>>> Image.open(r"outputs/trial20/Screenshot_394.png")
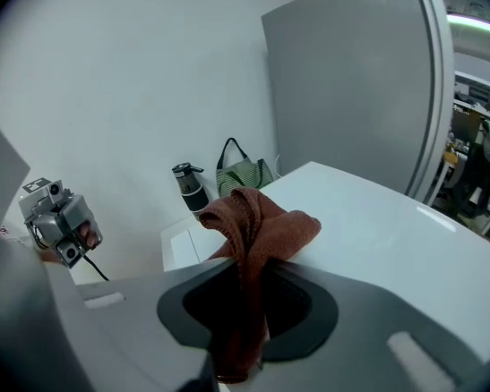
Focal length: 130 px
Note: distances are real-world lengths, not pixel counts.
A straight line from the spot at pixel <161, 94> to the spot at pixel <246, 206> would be 523 mm long.
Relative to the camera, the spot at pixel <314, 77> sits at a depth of 297 mm.
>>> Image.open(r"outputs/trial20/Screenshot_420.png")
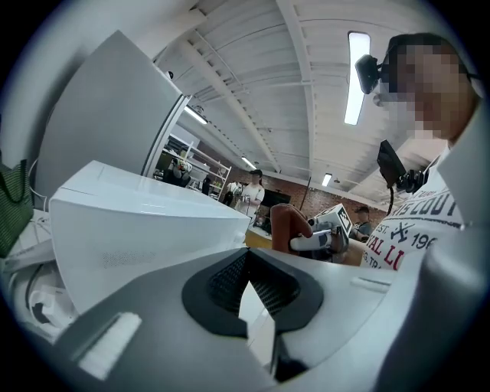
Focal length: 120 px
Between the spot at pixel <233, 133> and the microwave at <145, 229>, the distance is 4100 mm.
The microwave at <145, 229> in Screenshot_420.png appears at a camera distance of 125 mm.
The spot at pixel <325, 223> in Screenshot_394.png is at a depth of 145 mm.
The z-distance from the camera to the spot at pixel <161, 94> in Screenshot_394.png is 360 mm.
